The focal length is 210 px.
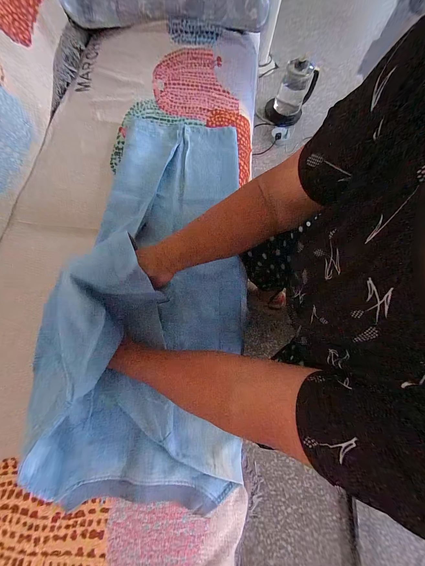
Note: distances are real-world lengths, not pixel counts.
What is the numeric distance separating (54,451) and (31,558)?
137 millimetres

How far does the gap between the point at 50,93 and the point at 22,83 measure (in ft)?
0.224

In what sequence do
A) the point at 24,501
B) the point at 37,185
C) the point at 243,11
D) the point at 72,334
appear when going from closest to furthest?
the point at 72,334, the point at 24,501, the point at 37,185, the point at 243,11

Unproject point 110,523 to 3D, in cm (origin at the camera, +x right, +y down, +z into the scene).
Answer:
(-14.5, 34.2, 29.9)

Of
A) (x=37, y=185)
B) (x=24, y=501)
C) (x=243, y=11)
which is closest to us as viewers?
(x=24, y=501)

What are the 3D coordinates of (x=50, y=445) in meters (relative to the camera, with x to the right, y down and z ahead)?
(-0.231, 0.233, 0.301)

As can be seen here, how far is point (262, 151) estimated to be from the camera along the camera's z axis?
43.21 inches

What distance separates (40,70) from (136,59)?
275 millimetres

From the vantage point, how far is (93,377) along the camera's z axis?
284mm

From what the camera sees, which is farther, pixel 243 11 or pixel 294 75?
pixel 294 75

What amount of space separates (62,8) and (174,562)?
129.7 centimetres

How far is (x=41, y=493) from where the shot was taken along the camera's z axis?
295 millimetres

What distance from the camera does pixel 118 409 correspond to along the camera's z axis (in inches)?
13.07

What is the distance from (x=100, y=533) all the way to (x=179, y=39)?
1.188 meters

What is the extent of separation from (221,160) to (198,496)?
0.667m

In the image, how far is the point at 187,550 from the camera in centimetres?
29.9

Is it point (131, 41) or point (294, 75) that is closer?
point (131, 41)

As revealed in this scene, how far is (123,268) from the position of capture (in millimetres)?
259

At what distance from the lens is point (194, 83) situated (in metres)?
0.611

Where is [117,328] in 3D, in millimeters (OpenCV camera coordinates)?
(-152, 74, 340)

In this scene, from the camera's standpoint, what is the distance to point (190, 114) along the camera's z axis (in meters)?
0.578

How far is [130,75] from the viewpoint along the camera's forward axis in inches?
24.84
